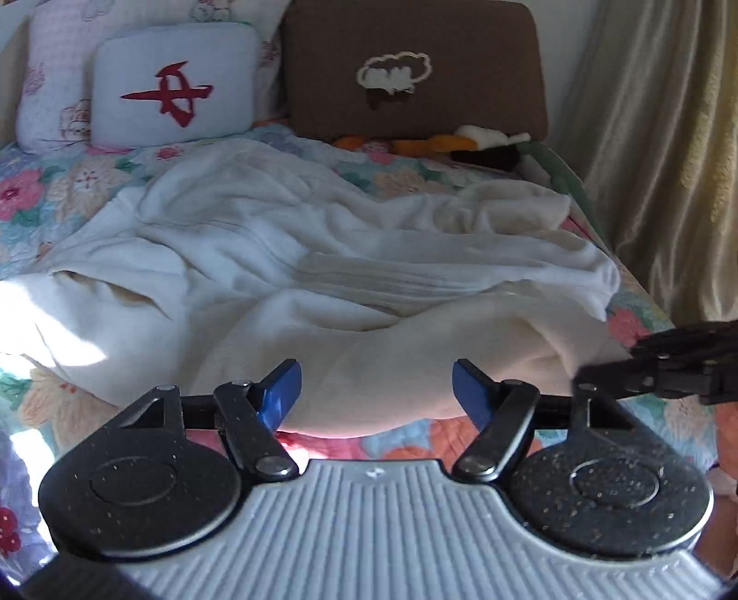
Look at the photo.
Question: Which one is closer up, point x=189, y=375 or point x=507, y=439?
Answer: Point x=507, y=439 is closer to the camera.

Question: Give the depth of point x=626, y=330 relative to the camera.
Answer: Approximately 46.2cm.

Question: For this image, is point x=412, y=495 less than 7cm away from the camera? (Y/N)
Answer: Y

Question: Can you tell how far point x=606, y=411 is from the camera?
Answer: It's 7.5cm away.

Question: Checking: how far is point x=449, y=40 from my camera right now?
Answer: Approximately 59.4cm.

Question: Camera distance of point x=86, y=330?
Answer: I'd estimate 21.0cm.

Question: Any idea how far point x=606, y=411 is from point x=626, y=330?
Answer: 52.8cm

Question: In three-dimensional space, how far apart are point x=507, y=439 and point x=86, y=330?
Answer: Close to 30.1cm.

